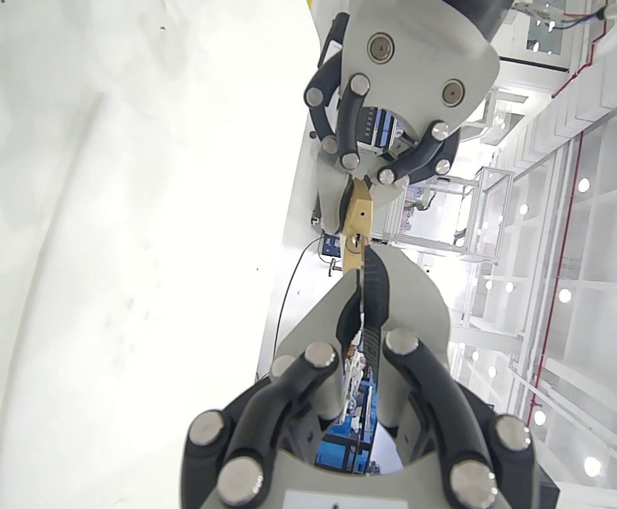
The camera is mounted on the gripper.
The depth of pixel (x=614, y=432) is 311.4 centimeters.
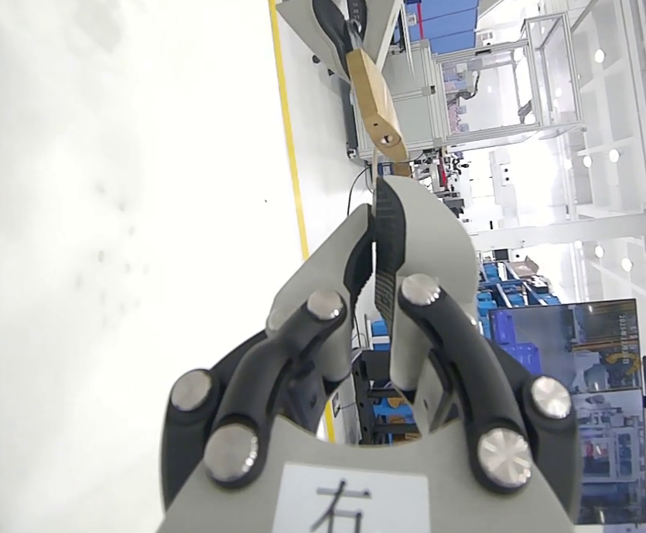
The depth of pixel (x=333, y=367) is 9.2 centimeters.
